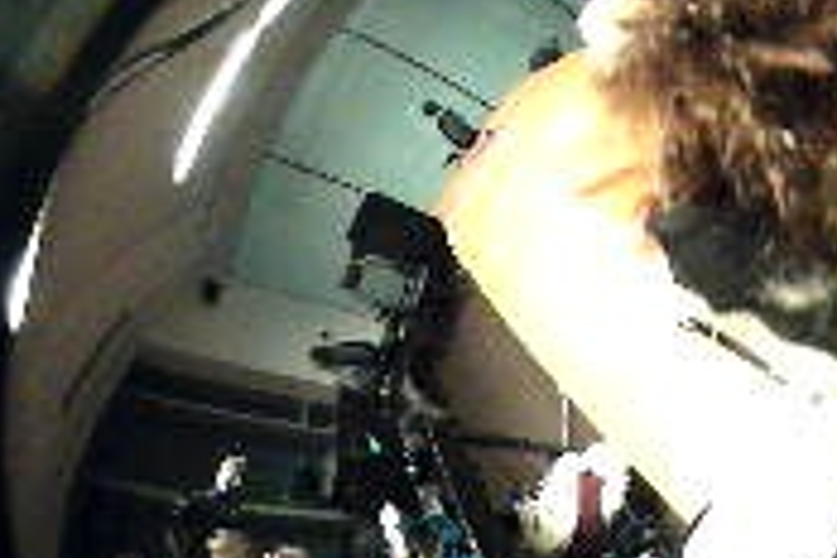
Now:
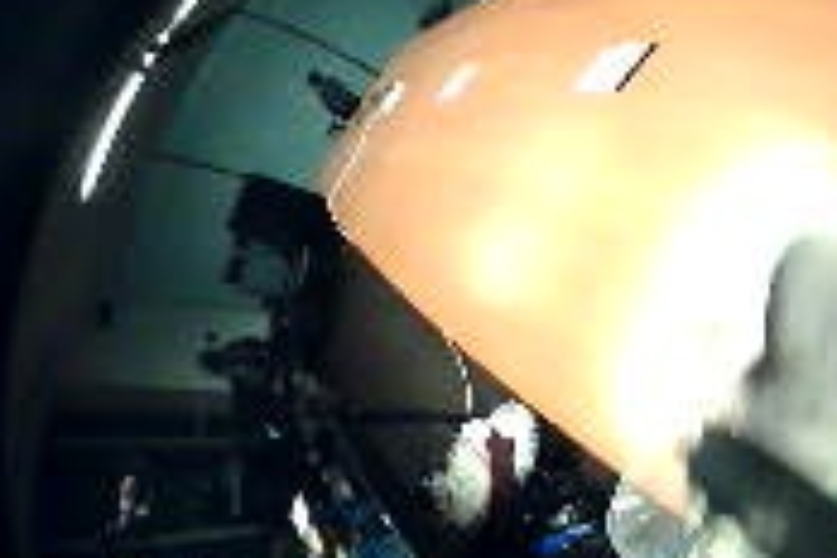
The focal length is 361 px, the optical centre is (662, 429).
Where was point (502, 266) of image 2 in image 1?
[610, 320]
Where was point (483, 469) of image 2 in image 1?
[571, 501]
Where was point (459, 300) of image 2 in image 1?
[567, 347]
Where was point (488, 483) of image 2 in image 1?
[574, 515]
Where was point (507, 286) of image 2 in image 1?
[614, 339]
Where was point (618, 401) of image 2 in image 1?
[712, 469]
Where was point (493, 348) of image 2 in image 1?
[595, 398]
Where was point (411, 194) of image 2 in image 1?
[526, 236]
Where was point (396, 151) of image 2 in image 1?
[513, 191]
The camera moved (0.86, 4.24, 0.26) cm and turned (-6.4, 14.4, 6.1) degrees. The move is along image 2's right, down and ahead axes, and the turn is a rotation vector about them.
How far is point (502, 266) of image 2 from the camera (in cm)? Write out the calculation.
In image 1: (610, 320)
Lens distortion: too large to triangulate
Depth by eye ≈ 67.3 cm
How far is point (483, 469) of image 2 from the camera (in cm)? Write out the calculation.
In image 1: (571, 501)
Lens distortion: too large to triangulate
Depth by eye ≈ 120.3 cm
